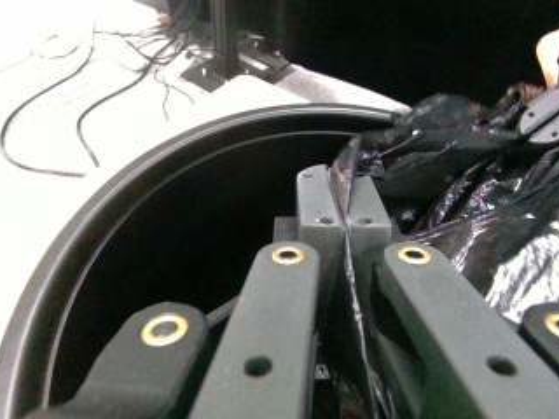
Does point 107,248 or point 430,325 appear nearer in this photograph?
point 430,325

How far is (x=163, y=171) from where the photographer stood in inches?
7.26

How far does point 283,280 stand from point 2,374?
4.03 inches

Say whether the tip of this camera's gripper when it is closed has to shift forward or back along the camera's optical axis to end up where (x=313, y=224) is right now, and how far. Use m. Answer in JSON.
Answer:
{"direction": "back", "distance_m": 0.019}

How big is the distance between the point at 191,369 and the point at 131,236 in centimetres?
13.4

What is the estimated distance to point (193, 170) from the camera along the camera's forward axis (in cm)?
19.8

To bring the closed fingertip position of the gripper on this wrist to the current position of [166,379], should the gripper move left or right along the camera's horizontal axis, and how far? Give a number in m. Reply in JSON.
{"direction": "left", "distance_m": 0.028}

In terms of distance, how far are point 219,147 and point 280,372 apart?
0.163 meters

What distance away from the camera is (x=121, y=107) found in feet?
5.356

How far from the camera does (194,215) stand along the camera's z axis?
0.212 metres

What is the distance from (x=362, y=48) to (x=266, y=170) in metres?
1.406

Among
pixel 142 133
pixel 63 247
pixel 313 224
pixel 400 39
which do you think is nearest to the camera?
pixel 313 224

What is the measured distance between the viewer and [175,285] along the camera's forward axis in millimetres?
219

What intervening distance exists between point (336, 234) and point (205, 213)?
0.141 m

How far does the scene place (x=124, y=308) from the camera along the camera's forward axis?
0.588 feet

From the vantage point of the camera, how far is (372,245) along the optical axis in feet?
0.285

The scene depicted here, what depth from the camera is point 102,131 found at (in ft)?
5.011

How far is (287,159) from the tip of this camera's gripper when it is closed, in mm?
121

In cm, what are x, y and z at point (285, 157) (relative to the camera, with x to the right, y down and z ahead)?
(0.4, -3.0, 22.4)

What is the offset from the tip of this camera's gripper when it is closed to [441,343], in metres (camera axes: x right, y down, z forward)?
(0.011, 0.024, -0.053)

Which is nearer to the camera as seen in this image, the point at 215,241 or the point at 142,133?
the point at 215,241

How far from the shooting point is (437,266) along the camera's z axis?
0.072 meters

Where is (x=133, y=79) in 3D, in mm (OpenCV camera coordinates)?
(-656, -589, 1759)

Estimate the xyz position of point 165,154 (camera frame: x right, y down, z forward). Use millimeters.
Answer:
(-53, -26, 182)

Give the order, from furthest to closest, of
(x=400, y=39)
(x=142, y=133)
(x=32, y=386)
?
(x=142, y=133) > (x=400, y=39) > (x=32, y=386)

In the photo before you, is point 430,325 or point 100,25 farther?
point 100,25

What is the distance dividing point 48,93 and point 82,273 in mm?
1821
